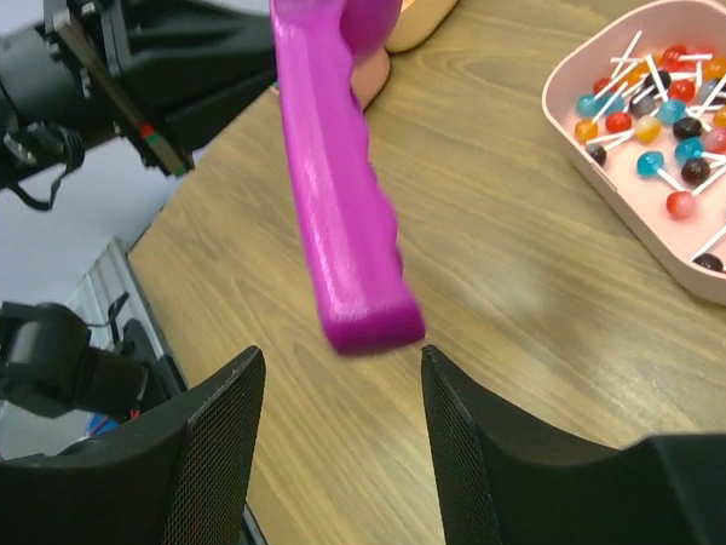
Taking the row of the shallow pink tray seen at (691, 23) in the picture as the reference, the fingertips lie below it.
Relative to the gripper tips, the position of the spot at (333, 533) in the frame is lower.
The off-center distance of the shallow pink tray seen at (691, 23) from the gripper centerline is 0.20 metres to the right.
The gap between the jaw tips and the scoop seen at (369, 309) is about 0.05 metres.
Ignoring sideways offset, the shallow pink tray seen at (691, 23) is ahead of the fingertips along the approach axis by 0.22 metres.
